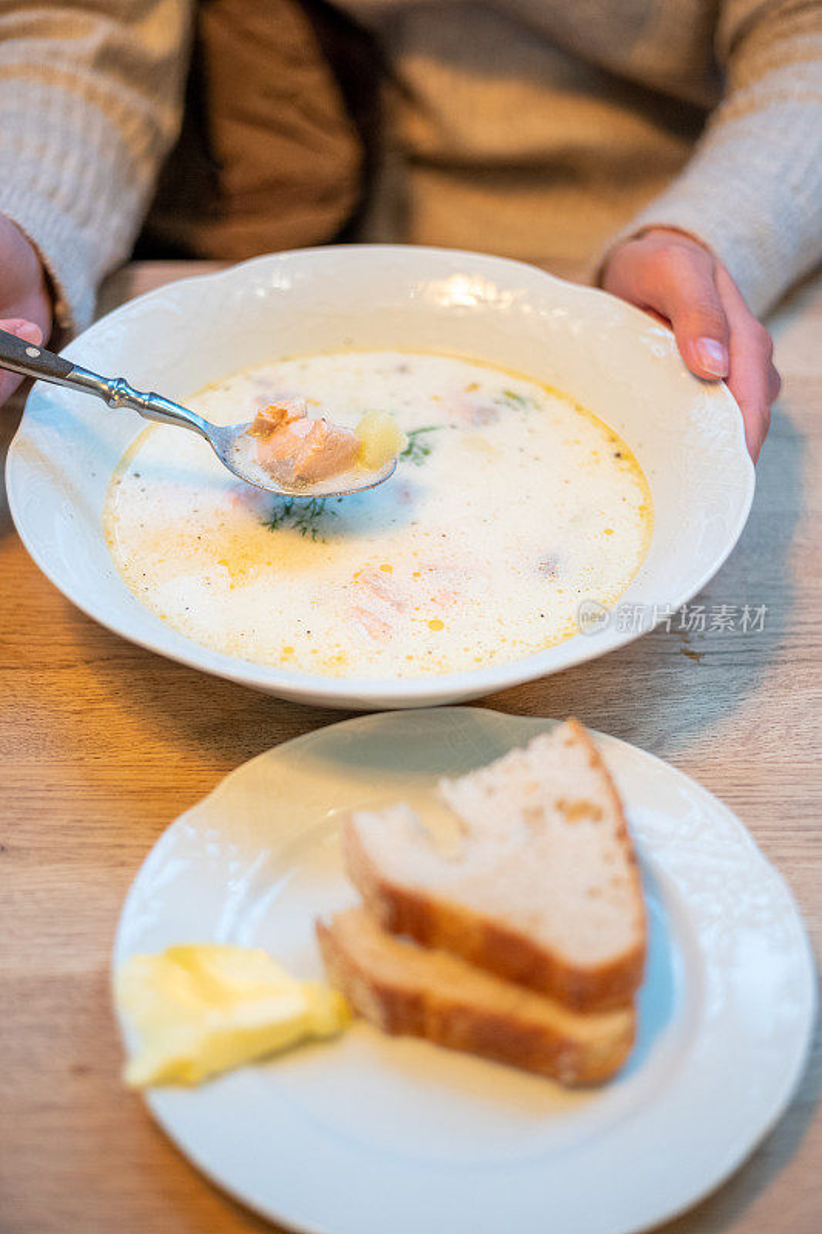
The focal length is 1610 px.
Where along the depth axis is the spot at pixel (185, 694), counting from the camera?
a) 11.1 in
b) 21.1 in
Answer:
b)
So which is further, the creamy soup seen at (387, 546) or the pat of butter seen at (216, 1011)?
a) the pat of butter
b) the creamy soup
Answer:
b)
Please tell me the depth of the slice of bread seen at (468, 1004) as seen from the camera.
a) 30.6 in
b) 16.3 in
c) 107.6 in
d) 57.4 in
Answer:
b)
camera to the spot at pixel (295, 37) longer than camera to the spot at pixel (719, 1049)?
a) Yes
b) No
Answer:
a)
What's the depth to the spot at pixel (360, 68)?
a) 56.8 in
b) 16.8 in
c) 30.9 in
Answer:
c)
